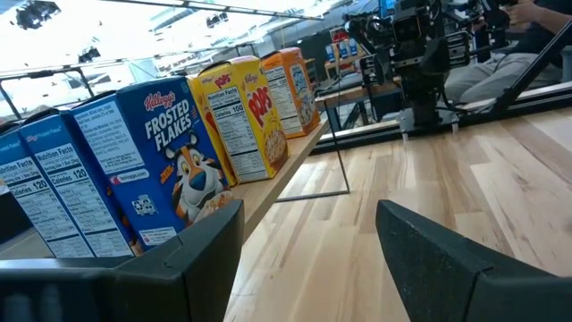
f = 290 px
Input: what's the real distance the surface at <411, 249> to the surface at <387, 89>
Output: Just about 1.717 metres.
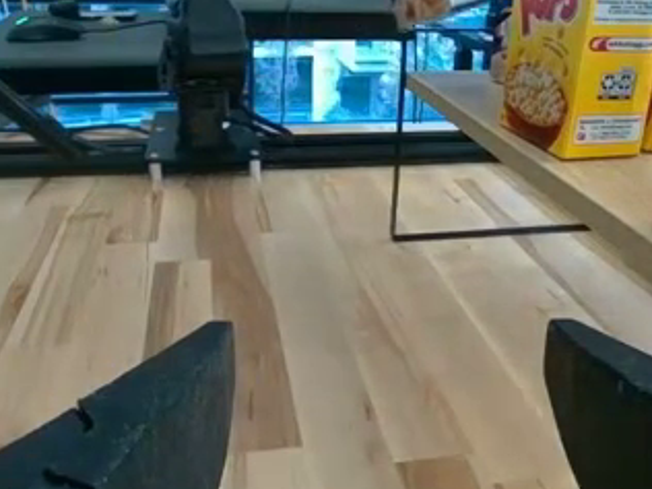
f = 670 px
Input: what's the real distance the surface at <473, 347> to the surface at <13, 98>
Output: Just about 0.540 metres.
